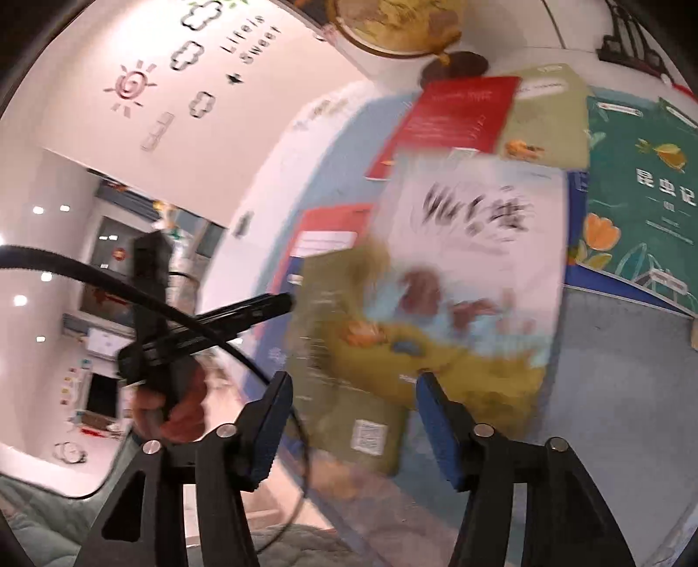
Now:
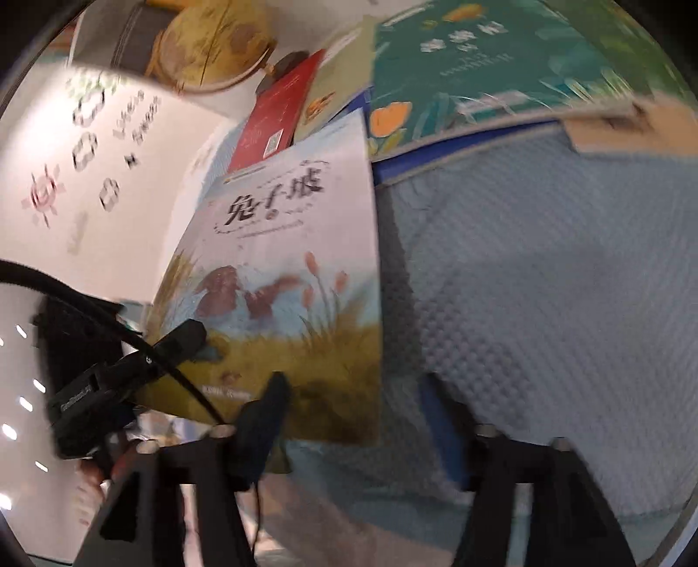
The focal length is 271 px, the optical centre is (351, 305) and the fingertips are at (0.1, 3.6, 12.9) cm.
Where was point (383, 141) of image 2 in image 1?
[592, 253]
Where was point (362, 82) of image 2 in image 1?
[578, 163]
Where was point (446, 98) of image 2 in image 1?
[644, 251]
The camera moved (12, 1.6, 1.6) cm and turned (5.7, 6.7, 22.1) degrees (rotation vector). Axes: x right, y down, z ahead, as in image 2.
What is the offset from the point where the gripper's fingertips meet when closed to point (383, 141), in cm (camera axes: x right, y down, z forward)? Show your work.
In image 1: (592, 253)
Lens distortion: too large to triangulate
Estimated depth ≈ 15.2 cm
Right of the camera ≈ 2.1 cm
Down from the camera ≈ -10.7 cm
From the fingertips = (right, down, depth) - fingertips = (2.1, -10.7, 15.2) - (0.1, 3.6, 12.9) = (2.0, -14.3, 2.3) cm
Would closing now pinch that exact spot? no
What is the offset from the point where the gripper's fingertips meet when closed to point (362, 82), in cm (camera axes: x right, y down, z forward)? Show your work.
In image 1: (578, 163)
Lens distortion: too large to triangulate
Estimated depth ≈ 18.8 cm
Right of the camera ≈ 1.0 cm
Down from the camera ≈ -20.8 cm
From the fingertips = (right, down, depth) - fingertips = (1.0, -20.8, 18.8) - (0.1, 3.6, 12.9) = (0.9, -24.4, 5.9) cm
Would closing now pinch that exact spot? no
